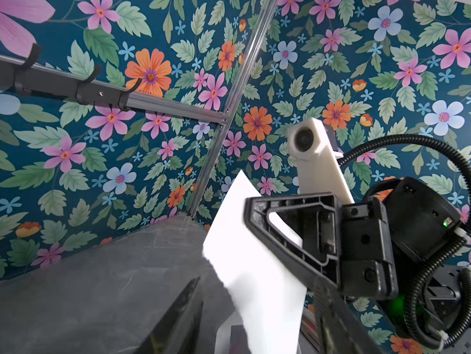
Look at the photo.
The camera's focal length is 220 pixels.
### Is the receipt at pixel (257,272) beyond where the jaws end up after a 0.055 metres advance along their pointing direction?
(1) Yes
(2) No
2

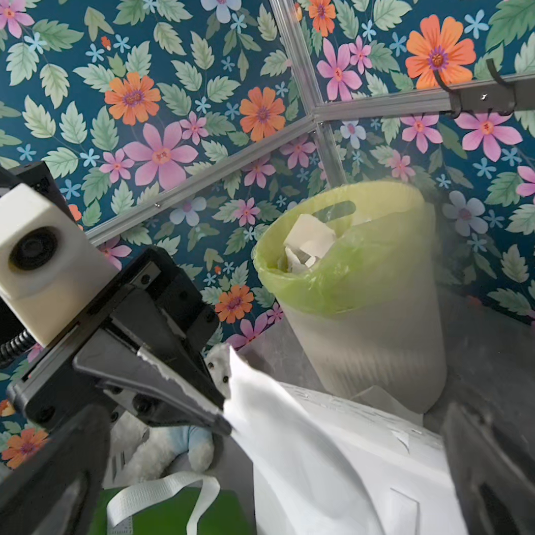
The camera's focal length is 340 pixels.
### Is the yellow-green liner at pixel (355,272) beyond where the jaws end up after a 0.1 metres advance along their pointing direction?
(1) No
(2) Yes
2

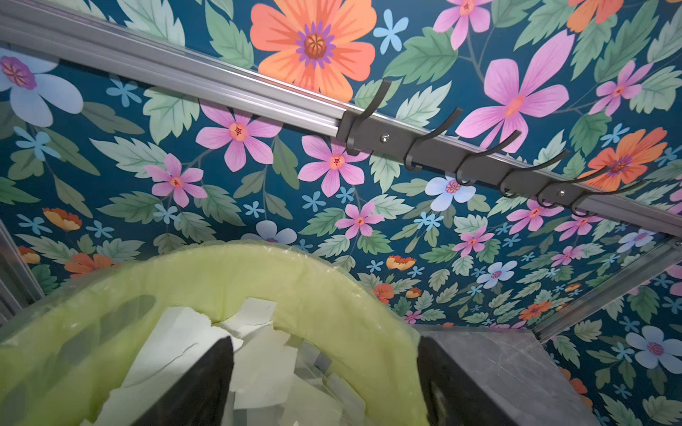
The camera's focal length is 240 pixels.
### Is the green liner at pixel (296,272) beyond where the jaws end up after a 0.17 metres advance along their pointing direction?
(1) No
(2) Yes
1

